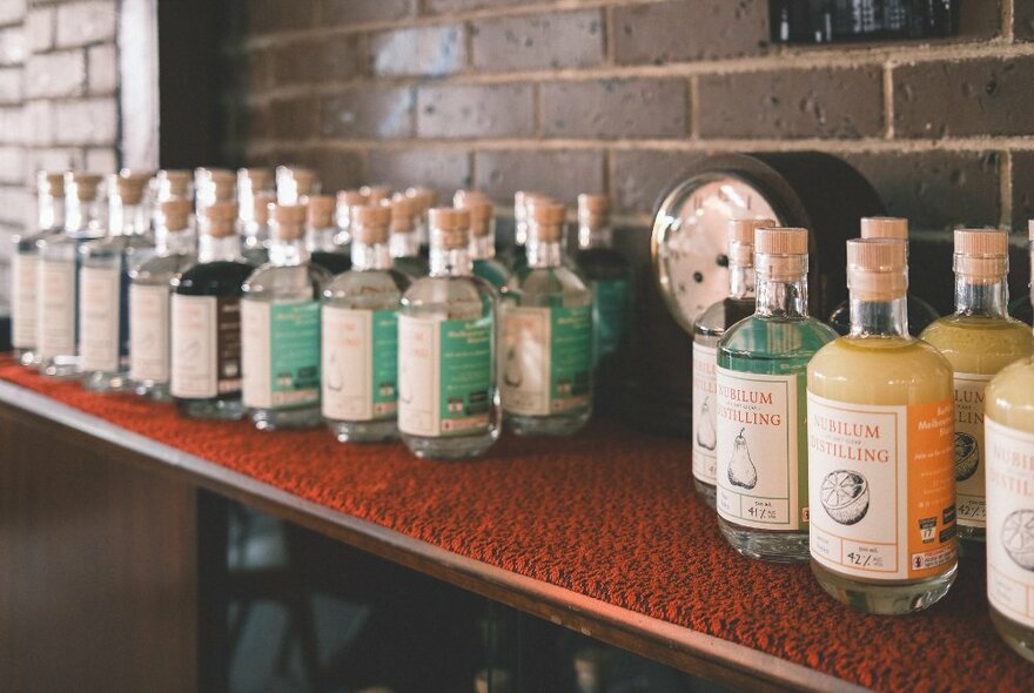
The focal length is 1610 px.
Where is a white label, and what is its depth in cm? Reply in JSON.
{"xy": [759, 451], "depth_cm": 102.1}
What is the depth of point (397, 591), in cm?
141.5
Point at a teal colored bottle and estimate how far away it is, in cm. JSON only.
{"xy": [767, 406], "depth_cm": 101.5}
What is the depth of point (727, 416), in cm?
103.4
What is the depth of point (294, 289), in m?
1.398
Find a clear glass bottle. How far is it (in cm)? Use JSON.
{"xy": [881, 450], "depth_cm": 93.2}
